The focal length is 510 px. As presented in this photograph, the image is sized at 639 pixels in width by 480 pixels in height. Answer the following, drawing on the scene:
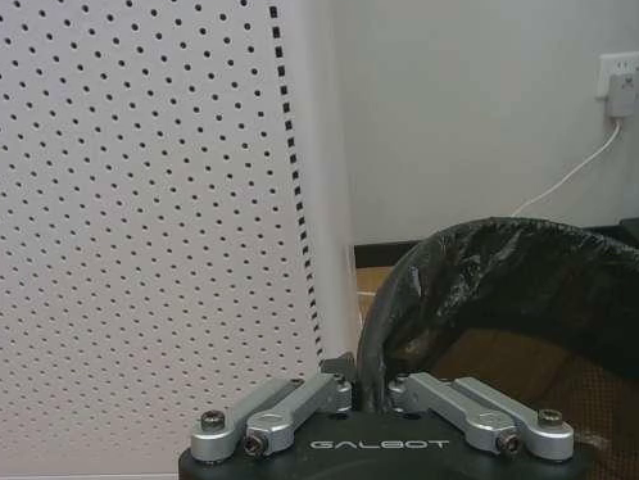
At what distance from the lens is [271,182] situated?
16.43 inches

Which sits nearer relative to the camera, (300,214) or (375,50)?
(300,214)

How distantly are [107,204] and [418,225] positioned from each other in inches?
32.02

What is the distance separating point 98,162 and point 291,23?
194 mm

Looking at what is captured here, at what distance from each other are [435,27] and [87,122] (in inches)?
29.98

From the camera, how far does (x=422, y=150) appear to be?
1071mm

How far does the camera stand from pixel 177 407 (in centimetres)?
52.3

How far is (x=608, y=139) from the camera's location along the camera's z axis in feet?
3.381

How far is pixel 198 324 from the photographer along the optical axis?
18.82 inches

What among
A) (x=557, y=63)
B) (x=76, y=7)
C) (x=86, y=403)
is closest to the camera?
(x=76, y=7)

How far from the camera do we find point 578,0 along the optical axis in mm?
932

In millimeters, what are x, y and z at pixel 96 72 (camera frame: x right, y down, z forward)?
(-170, -128, 392)

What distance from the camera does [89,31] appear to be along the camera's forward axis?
381mm

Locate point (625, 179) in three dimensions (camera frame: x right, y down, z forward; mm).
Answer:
(661, -132, 1061)

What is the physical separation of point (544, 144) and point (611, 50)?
0.210 m

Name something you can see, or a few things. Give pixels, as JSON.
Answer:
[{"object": "small black round plastic bin", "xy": [593, 324]}]

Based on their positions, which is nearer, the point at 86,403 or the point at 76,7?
the point at 76,7

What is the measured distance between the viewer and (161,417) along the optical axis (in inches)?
20.88
